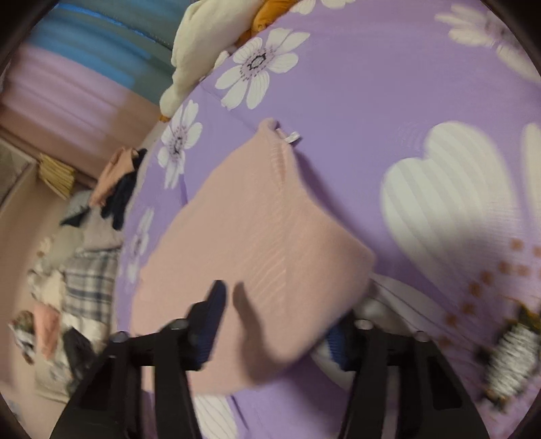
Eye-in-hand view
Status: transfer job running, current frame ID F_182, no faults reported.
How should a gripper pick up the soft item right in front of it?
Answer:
Pinch a raised fold and lift gently.
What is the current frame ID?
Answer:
F_182
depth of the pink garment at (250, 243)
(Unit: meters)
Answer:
0.157 m.
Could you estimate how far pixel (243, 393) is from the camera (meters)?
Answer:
0.116 m.
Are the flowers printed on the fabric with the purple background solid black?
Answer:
No, they are mostly white.
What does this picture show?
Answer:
A robot gripper's black fingers are at a piece of peach-pink cloth lying on a purple floral fabric surface, with more cloth items blurred in the background.
